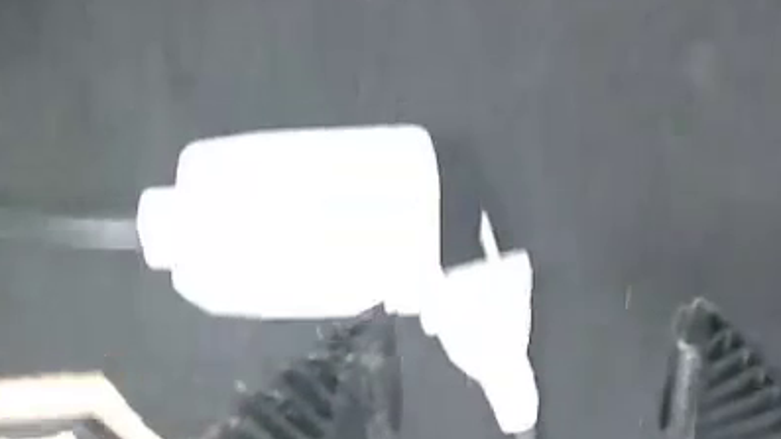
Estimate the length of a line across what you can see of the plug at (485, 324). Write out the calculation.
Physical size ≈ 2.5 cm
Endpoints: (422, 327), (532, 322)
Size in the image = √((532 - 422)² + (327 - 322)²) = 110 px
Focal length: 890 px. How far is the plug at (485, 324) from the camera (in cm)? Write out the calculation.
Distance = focal length × physical size / size in the image = 890 × 2.5 / 110 = 20.2 cm
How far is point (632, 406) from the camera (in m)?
0.211
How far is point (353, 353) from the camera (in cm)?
11.6
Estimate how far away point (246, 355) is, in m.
0.203
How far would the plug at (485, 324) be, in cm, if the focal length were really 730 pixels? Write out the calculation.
Distance = focal length × physical size / size in the image = 730 × 2.5 / 110 = 16.6 cm
